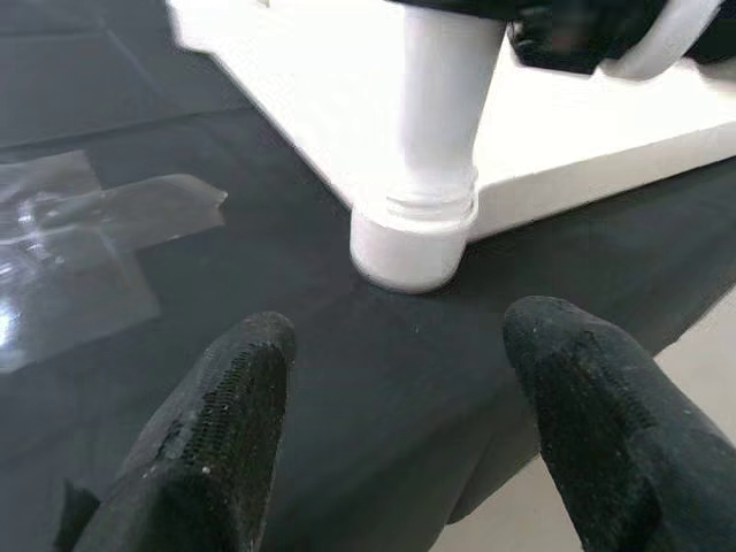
The range from the camera to the spot at x=629, y=263 is 10.3 in.
From where the picture was taken, the spot at x=133, y=327 is about 7.6 in away.
The photo places the spot at x=568, y=234 at a depth of 10.7 in.
The actual distance between the spot at x=303, y=192 and the spot at x=133, y=327 is close to 5.0 in.
The spot at x=436, y=347 is farther from the camera than the spot at x=71, y=455 by 2.0 in.
